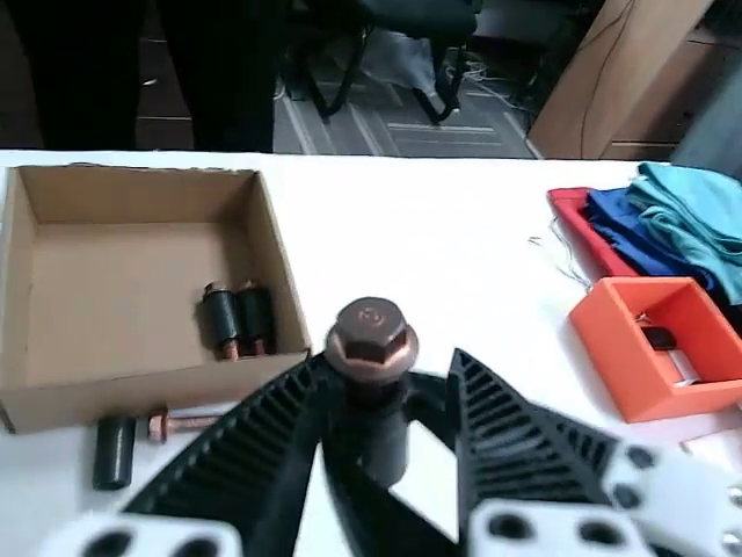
- With the gripper opened to 4 centimetres, will the copper-coloured hex-head metal bolt at 372,347 fit between the fingers? Yes or no?
- yes
- Please give distance of the cardboard box at 111,250 from the orange bin at 640,374. (in cm) Write numbers in words.
- thirty-eight centimetres
